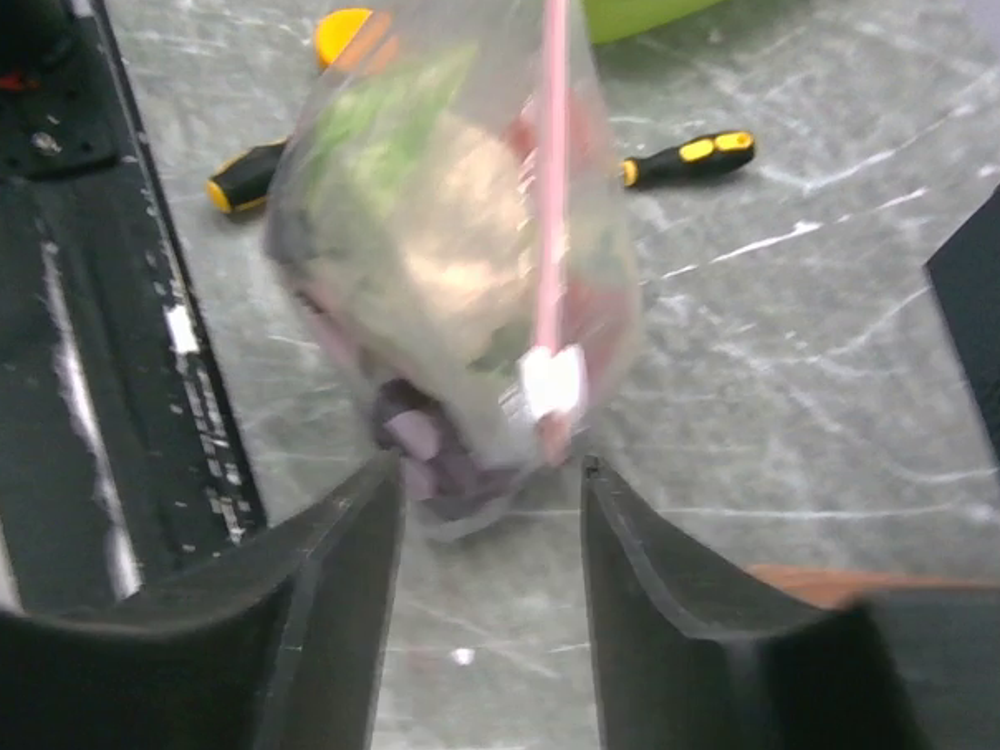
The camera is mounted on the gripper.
| jaw tips to the bag at (x=449, y=245) forward along the approach axis (mm) | 103 |
| fingertip-to-bag at (x=449, y=245) lateral offset (mm) | 17 to the left |
